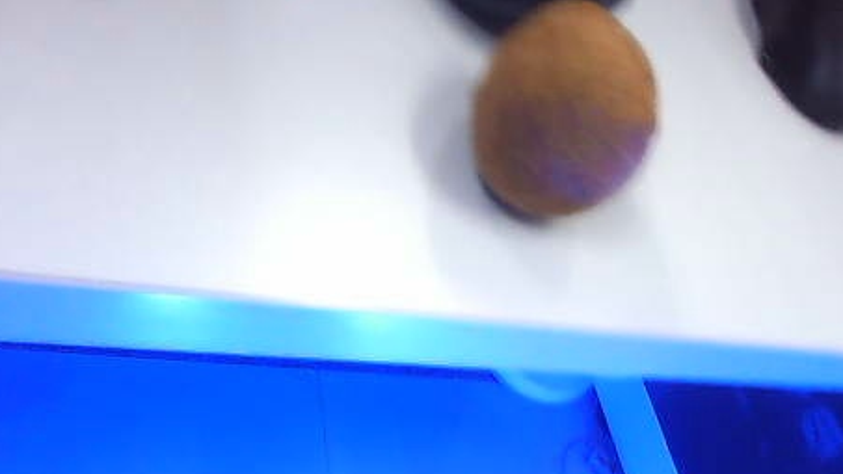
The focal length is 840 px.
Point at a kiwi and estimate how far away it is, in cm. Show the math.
Pixel: (564, 112)
Opposite edges: (522, 210), (610, 11)
Size in pixels = √((610 − 522)² + (210 − 11)²) = 218 px
Physical size ≈ 6.6 cm
Depth = focal length × physical size ÷ size in pixels = 840 × 6.6 ÷ 218 = 25.4 cm
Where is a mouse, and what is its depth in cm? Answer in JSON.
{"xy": [821, 51], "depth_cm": 41.4}
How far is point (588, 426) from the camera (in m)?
1.16
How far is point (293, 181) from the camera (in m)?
0.24
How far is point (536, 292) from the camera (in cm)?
26.1
